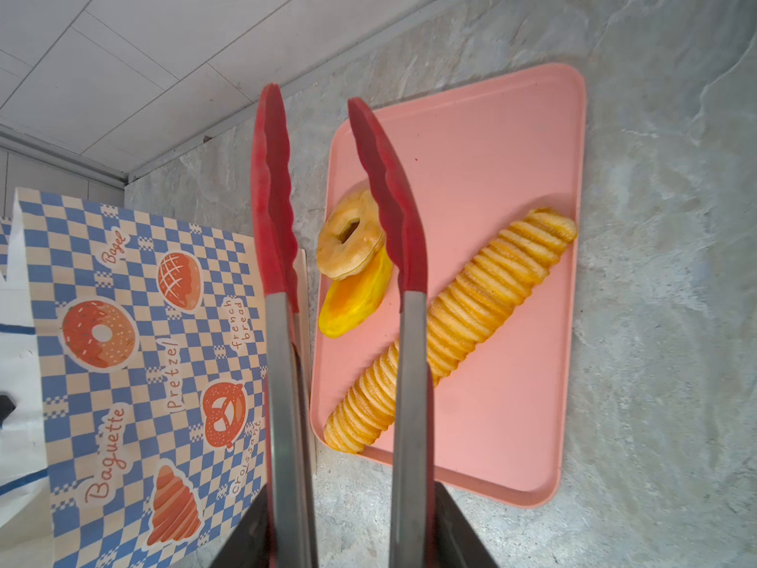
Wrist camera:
Operator: Reading the image from its right edge, does the doughnut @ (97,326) come later than the ridged baguette?
Robot: Yes
Operator: For someone facing the camera, would it be right to tell them the ridged baguette is on their left compared to the doughnut?
Robot: Yes
